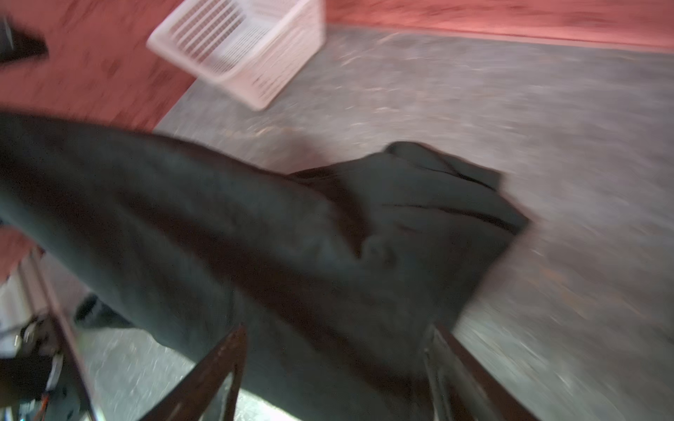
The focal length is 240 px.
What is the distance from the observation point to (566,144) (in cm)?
27.2

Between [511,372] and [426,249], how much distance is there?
119 millimetres

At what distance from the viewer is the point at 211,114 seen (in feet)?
1.678

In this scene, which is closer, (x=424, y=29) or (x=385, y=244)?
(x=385, y=244)

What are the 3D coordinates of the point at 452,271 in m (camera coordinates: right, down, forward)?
(0.123, 0.064, 0.243)

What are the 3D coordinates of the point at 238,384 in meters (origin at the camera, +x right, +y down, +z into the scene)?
(-0.035, 0.063, 0.088)

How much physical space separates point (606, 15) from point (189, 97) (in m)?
0.750

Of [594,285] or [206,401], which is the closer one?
[206,401]

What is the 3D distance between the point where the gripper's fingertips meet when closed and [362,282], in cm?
16.4

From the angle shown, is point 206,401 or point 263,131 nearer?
point 206,401

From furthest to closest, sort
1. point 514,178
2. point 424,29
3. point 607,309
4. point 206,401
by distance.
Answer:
point 424,29
point 514,178
point 607,309
point 206,401

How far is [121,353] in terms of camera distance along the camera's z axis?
13.41 inches

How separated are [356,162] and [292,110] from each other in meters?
0.188

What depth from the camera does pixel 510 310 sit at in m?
0.227

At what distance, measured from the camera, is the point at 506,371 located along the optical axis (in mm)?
211

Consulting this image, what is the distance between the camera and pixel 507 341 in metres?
0.218

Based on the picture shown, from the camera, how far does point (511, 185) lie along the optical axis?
0.892 ft

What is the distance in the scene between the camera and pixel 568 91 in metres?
0.296

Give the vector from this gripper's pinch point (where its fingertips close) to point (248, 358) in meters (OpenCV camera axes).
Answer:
(-0.074, 0.079, 0.118)

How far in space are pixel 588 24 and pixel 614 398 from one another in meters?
0.414

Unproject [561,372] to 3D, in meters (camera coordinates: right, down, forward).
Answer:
(0.194, 0.133, 0.200)

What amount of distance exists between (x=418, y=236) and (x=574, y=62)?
1.006 ft

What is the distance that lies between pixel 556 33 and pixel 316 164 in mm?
383

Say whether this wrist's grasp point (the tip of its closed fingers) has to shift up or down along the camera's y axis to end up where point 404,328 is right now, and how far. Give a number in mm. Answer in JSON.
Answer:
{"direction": "down", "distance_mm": 64}

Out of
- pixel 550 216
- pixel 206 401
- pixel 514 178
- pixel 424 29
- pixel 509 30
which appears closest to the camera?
pixel 206 401

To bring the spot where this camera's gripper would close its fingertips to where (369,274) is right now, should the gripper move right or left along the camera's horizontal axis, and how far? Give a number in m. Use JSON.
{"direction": "right", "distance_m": 0.040}

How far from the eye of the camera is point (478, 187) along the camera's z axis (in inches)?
10.40
